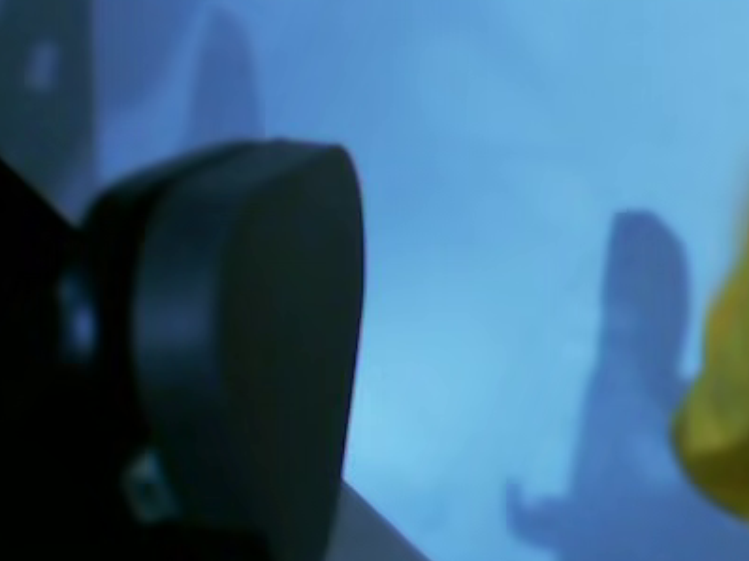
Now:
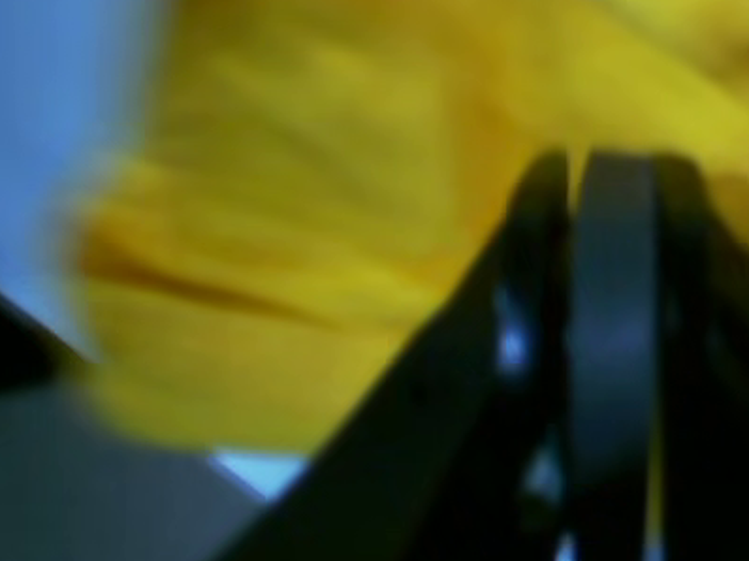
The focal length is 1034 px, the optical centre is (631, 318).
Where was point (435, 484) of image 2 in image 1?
on the gripper
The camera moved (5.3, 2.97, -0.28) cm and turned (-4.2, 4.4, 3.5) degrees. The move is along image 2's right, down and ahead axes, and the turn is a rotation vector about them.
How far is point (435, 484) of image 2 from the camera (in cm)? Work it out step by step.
Match in image 1: it moves with the camera, so can't triangulate
Depth by eye ≈ 7.2 cm
